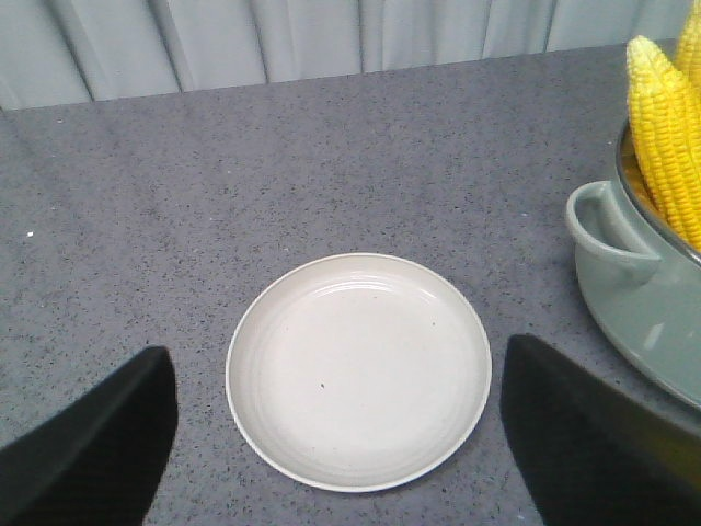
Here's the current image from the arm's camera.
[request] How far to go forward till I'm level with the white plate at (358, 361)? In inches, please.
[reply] 9.9 inches
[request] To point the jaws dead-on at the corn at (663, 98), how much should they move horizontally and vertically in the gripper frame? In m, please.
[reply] right: 0.202 meters and up: 0.029 meters
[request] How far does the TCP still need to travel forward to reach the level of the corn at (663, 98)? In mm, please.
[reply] 239 millimeters
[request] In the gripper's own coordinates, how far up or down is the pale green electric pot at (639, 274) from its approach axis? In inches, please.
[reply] down: 2.8 inches
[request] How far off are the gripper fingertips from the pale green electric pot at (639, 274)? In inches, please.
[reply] 11.1 inches
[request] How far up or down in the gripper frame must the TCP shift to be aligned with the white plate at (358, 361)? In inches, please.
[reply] down: 6.6 inches
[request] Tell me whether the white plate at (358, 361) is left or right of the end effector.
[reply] right
